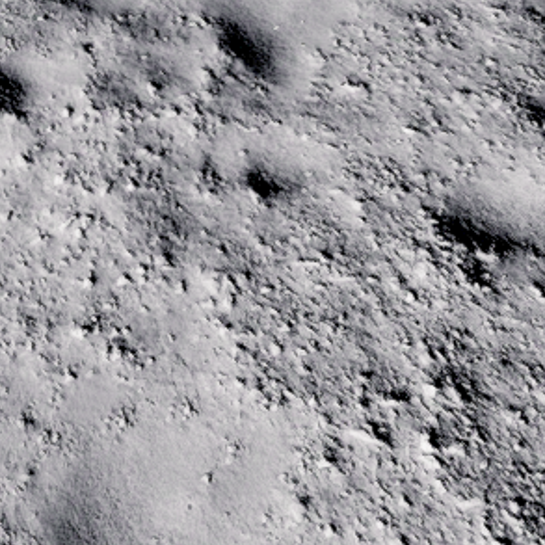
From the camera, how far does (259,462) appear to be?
10.3 ft

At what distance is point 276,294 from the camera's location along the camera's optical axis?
3.65 m

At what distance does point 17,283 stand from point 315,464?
219cm

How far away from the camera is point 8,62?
15.8ft

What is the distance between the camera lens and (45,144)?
4335 mm

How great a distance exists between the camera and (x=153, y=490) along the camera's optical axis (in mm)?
3081

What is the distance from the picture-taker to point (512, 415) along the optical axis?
3259mm

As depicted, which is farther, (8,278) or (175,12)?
(175,12)

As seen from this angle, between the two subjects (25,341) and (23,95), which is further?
(23,95)

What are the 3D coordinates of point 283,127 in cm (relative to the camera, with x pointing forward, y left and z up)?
(433, -6, 103)

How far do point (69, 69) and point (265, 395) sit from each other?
3.16 meters

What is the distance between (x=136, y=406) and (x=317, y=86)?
2696 mm

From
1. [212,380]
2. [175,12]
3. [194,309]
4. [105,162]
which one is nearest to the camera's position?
[212,380]

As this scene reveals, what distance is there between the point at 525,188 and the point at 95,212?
2.82 meters

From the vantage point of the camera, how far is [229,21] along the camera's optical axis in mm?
4944

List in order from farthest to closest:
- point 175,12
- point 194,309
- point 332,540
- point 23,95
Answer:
point 175,12
point 23,95
point 194,309
point 332,540

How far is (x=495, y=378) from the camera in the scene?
132 inches

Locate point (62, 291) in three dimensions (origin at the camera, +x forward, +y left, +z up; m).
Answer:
(3.70, 1.36, -0.12)

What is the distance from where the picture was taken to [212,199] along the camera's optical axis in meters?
4.03

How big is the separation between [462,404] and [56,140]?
330 cm

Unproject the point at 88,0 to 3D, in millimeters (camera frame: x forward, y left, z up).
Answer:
(5165, 1641, 2383)

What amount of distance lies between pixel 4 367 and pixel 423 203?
2.82m

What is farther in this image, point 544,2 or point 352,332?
point 544,2
